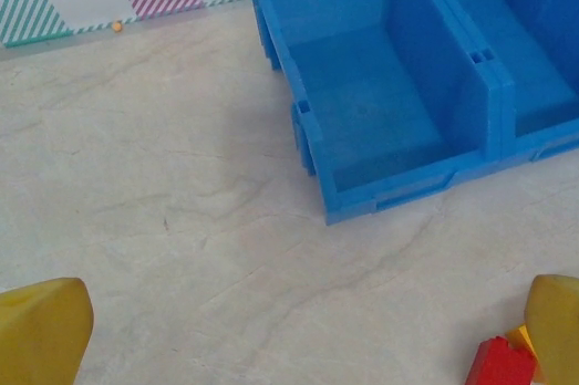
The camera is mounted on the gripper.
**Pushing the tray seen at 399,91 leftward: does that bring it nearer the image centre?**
yes

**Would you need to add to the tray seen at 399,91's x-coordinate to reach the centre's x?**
no

